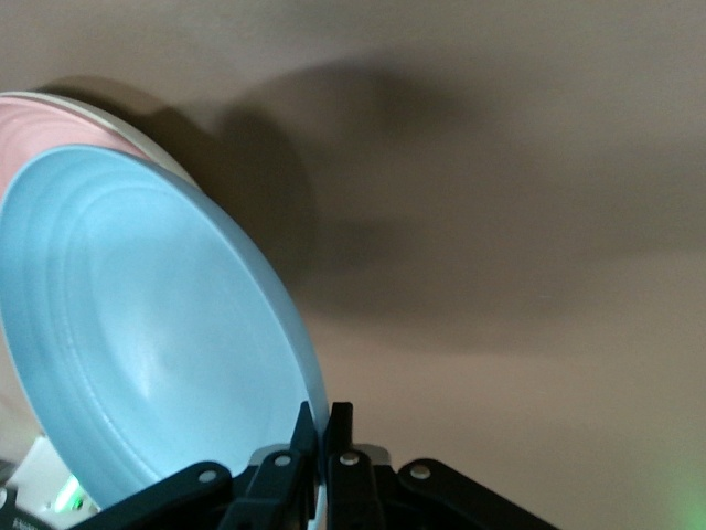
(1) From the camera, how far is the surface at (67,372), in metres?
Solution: 0.231 metres
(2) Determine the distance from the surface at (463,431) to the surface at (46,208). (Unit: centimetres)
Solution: 33.1 centimetres
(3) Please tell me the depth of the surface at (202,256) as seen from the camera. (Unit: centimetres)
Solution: 17.4 centimetres
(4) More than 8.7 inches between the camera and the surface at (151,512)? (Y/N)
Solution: N
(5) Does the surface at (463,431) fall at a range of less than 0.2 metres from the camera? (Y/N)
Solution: N
